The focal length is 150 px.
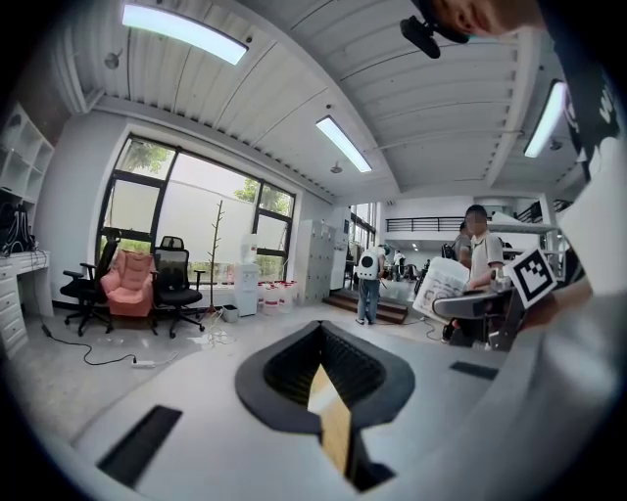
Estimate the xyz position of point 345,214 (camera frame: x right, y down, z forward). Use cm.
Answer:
(98.0, -114.4, 483.6)

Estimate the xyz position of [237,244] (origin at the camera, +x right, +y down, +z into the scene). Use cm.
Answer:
(-151.5, -8.7, 264.6)

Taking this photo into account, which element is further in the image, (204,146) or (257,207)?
(257,207)

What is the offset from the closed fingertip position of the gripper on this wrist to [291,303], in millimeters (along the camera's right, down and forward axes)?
(-462, 964, 2482)

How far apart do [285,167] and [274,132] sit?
947mm

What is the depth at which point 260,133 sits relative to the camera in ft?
6.323

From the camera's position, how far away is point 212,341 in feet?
4.185

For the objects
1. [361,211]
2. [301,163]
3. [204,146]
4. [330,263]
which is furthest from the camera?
[361,211]

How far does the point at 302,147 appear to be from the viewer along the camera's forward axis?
2.249 meters

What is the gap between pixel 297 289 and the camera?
3099mm

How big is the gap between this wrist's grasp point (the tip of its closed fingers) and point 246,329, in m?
2.138

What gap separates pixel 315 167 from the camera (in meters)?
2.854

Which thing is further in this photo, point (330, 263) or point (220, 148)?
point (330, 263)

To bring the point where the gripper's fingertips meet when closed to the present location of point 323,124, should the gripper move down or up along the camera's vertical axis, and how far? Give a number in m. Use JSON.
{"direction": "up", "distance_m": 1.447}

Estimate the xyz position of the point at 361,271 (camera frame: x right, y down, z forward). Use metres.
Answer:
(0.734, 0.368, 2.290)

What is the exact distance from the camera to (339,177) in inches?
123.17

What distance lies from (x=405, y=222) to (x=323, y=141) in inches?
147.26

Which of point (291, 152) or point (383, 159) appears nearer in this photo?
point (383, 159)

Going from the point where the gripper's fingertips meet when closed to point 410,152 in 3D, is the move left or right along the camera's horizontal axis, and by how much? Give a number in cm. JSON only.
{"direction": "right", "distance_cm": 154.5}

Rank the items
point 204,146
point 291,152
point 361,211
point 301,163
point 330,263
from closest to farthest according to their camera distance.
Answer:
point 204,146
point 291,152
point 301,163
point 330,263
point 361,211

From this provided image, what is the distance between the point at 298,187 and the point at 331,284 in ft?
8.198

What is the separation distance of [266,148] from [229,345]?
10.033ft

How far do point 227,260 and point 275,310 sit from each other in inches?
50.42

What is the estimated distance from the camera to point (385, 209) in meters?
4.885

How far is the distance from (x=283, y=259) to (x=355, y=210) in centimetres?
300.6

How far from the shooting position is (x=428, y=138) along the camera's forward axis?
1361 mm

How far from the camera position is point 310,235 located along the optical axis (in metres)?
3.042
